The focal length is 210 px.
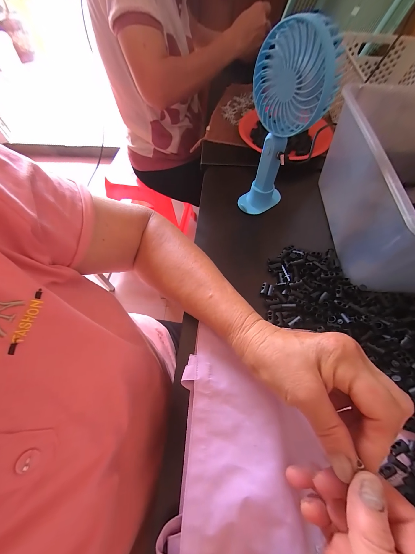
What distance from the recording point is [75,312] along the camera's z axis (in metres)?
0.17

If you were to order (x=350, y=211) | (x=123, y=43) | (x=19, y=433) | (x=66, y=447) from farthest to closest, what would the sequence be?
(x=123, y=43) → (x=350, y=211) → (x=66, y=447) → (x=19, y=433)

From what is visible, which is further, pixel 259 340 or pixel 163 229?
pixel 163 229

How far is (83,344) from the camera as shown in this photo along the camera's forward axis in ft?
0.57

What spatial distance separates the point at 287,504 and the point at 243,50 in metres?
0.97

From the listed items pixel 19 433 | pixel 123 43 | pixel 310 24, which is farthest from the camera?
pixel 123 43

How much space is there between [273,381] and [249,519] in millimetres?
125

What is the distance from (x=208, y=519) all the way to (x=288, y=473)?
7.8cm

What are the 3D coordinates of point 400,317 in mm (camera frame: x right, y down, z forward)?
(244, 52, 265)

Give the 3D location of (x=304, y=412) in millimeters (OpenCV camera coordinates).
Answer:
(73, 102, 158)

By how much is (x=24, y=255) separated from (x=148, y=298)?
3.255 feet

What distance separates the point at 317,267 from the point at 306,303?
65mm

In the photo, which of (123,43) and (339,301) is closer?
(339,301)

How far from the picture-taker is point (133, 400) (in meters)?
0.22

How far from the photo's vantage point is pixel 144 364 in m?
0.24

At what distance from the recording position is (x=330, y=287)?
285mm

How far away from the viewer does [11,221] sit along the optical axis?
0.479ft

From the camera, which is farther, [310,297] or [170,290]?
[310,297]

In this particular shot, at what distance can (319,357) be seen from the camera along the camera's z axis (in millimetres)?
157

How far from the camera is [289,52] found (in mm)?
233

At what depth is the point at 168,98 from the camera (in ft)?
1.81

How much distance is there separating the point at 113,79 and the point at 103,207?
0.57 m

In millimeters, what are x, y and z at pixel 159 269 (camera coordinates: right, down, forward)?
(-60, -9, 262)
